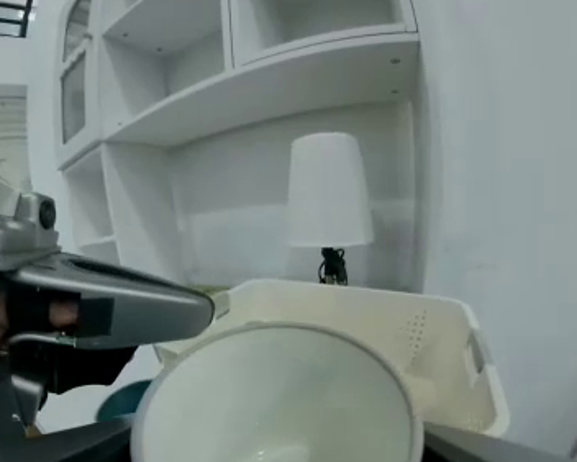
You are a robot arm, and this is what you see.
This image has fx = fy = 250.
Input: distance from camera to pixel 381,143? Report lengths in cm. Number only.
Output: 57
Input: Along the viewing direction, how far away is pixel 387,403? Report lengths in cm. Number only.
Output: 7
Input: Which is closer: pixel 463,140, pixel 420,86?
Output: pixel 420,86
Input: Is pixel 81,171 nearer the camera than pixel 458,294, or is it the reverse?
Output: pixel 458,294
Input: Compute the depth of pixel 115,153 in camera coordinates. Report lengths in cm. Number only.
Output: 60
